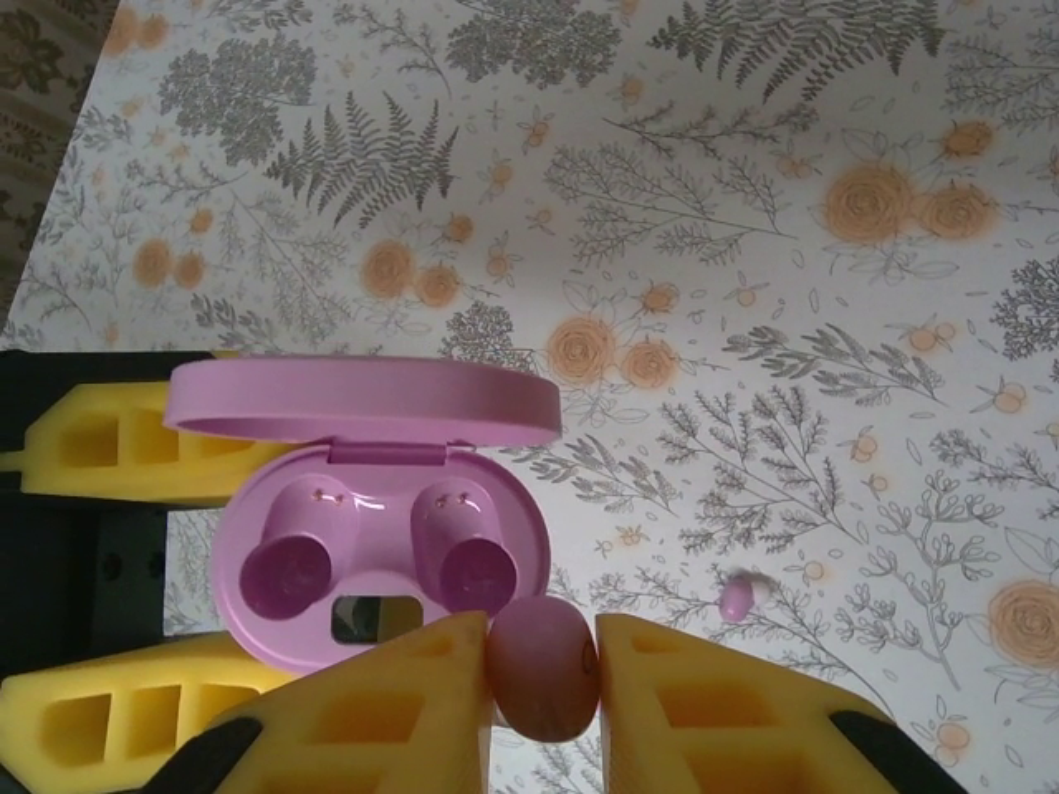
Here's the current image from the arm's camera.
Is the orange rose at (x=583, y=343) more than 3 cm in width?
yes

At what distance from the camera does the orange rose at (x=583, y=343) appear? Answer in a sentence.
The camera is 38.4 cm from the orange rose at (x=583, y=343).

